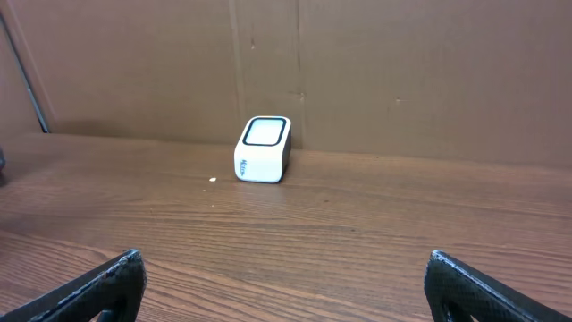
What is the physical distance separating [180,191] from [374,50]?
43.9cm

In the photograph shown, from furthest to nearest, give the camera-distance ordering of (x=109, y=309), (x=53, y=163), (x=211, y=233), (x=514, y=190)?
(x=53, y=163) → (x=514, y=190) → (x=211, y=233) → (x=109, y=309)

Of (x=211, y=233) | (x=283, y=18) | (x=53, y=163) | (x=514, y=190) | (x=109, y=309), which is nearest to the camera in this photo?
(x=109, y=309)

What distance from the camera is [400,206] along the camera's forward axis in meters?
0.442

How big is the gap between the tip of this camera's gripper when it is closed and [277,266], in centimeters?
26.7

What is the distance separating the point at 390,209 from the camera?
0.434m

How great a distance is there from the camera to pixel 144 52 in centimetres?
69.3

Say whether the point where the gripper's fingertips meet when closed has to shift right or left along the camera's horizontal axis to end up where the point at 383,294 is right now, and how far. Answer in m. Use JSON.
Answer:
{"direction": "right", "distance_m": 0.105}

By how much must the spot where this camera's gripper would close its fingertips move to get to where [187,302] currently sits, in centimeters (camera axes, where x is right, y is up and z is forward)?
(-10.2, -11.7, 21.0)

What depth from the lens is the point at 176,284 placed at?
1.073ft

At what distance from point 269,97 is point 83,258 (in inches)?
17.39

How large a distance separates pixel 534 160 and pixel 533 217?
0.640 ft

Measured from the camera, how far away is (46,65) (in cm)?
81.4

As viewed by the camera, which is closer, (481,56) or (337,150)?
(481,56)

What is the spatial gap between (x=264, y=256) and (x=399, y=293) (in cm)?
15.7

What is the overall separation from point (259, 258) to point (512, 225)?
340 millimetres

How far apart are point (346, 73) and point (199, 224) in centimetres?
39.0

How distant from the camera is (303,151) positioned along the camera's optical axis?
651 millimetres

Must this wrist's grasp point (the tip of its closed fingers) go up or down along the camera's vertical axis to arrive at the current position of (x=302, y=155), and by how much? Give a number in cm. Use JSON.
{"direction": "up", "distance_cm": 4.5}

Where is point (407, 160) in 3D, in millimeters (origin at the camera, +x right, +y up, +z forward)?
(251, -2, 584)

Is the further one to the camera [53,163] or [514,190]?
[53,163]

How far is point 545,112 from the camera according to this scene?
1.625ft

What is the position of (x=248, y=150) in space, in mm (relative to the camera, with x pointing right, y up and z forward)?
(-62, 16, 519)

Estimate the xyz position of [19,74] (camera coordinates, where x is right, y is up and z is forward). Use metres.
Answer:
(-0.796, 0.256, 0.866)

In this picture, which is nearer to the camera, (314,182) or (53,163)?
(314,182)

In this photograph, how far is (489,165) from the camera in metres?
0.541

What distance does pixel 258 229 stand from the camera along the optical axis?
40.9 cm
